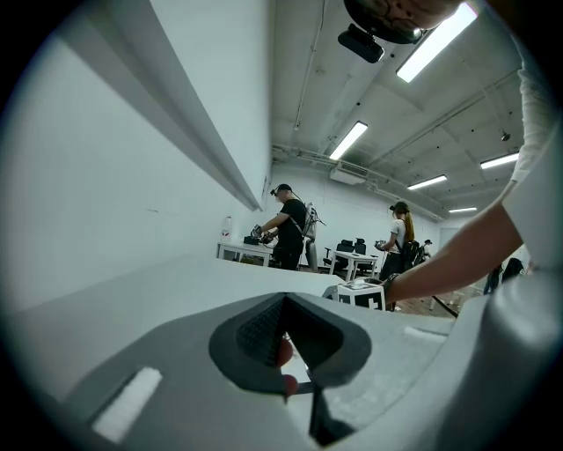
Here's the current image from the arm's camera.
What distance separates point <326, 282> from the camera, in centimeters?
71.2 centimeters
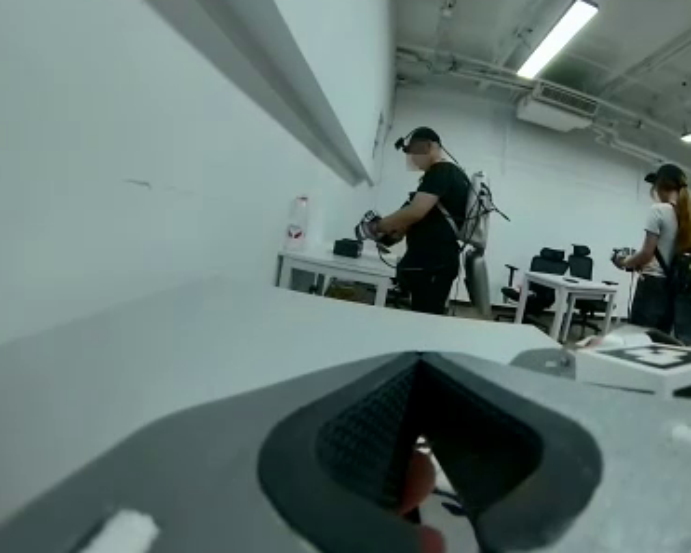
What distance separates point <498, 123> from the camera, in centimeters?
308.9 centimeters
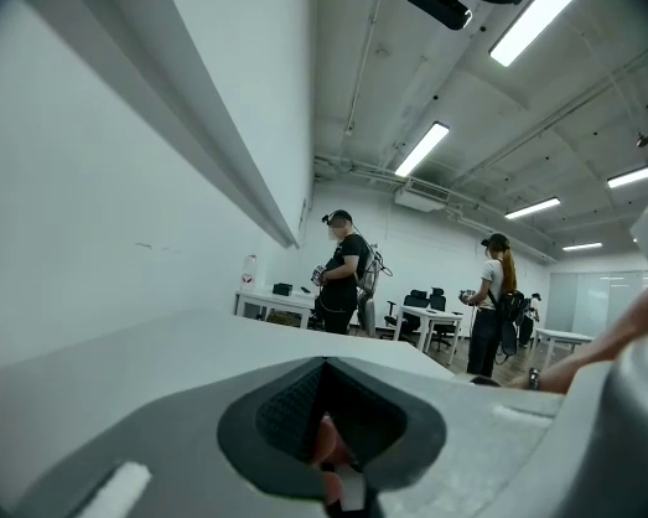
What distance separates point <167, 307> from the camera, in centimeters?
58.9 centimeters
